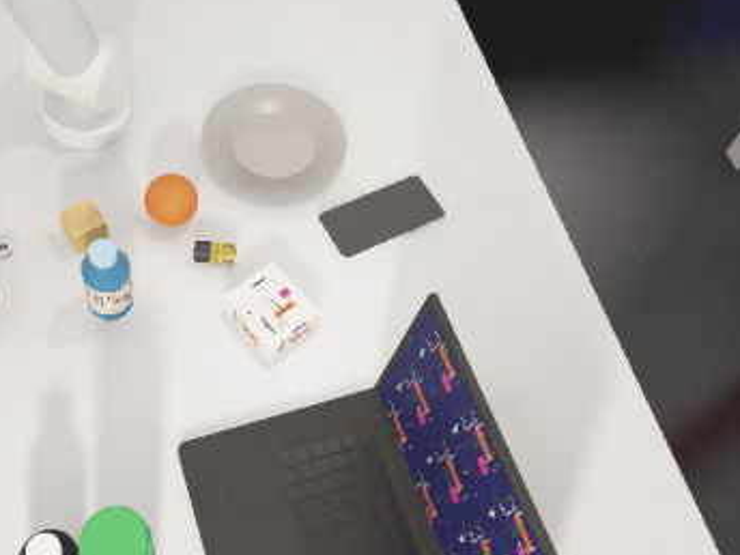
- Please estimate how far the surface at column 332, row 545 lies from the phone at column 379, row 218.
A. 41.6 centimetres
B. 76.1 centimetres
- A. 41.6 centimetres
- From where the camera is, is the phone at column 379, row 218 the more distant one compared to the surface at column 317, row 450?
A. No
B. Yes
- B. Yes
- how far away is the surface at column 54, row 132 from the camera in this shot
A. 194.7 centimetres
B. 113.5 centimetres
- B. 113.5 centimetres
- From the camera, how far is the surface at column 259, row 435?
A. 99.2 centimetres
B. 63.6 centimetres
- A. 99.2 centimetres
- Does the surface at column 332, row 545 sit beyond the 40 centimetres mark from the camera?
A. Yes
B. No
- A. Yes
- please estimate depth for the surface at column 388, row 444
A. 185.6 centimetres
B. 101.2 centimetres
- B. 101.2 centimetres
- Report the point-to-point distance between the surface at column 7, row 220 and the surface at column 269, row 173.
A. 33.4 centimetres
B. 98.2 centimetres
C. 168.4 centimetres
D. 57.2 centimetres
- A. 33.4 centimetres
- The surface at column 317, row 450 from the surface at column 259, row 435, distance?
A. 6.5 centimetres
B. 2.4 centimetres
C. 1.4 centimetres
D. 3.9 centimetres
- A. 6.5 centimetres
